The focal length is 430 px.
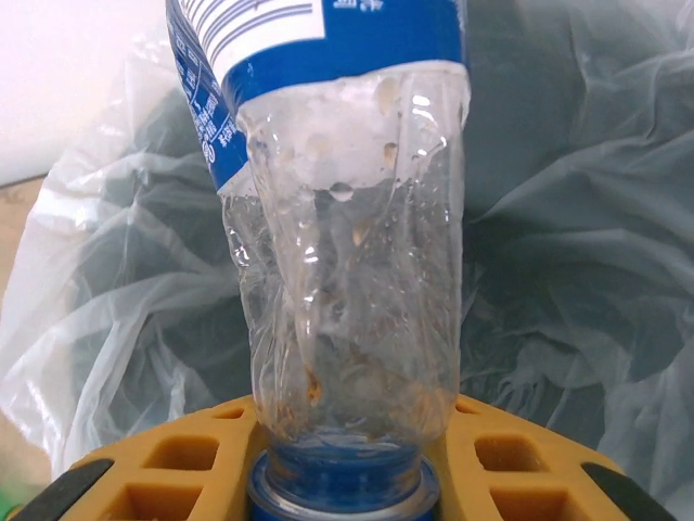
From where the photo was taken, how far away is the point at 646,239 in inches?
6.71

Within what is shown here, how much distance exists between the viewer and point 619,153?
0.567 feet

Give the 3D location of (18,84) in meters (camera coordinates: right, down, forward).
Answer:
(-0.346, -0.185, 0.450)

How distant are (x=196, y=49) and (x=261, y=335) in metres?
0.049

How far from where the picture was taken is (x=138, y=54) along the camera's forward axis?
17.5 cm

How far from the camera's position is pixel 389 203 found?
0.064 metres

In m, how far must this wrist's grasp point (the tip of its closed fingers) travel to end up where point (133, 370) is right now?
0.090

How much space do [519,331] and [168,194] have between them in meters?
0.267

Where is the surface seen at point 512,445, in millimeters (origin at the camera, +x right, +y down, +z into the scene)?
(28, 31, 71)

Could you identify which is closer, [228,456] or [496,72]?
[228,456]

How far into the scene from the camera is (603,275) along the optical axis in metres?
0.216

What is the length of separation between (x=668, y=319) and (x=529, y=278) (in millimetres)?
146

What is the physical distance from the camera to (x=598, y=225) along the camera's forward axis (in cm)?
20.4

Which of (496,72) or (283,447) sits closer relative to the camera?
(283,447)

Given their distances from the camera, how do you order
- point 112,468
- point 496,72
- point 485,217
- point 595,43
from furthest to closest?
point 485,217, point 496,72, point 595,43, point 112,468

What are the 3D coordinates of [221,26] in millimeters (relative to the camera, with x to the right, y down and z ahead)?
(-18, -34, 62)

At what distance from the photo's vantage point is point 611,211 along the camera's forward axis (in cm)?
19.0

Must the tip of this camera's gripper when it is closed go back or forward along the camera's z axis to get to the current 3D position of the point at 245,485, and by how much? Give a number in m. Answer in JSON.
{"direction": "back", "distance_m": 0.029}

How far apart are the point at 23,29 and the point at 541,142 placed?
0.465m

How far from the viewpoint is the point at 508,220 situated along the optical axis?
28.4 cm

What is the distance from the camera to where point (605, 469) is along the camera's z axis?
61mm

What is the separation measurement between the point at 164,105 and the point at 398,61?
0.470 feet

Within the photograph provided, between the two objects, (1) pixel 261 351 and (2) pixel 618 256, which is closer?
(1) pixel 261 351

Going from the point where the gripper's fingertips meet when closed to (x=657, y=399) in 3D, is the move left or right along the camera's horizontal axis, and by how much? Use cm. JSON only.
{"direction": "right", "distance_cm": 10.3}

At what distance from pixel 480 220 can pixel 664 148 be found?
0.159 metres

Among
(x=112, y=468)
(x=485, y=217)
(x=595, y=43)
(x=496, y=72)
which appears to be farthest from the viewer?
(x=485, y=217)

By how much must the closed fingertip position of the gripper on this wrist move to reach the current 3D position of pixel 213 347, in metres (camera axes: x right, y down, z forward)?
(-0.064, 0.010, 0.113)
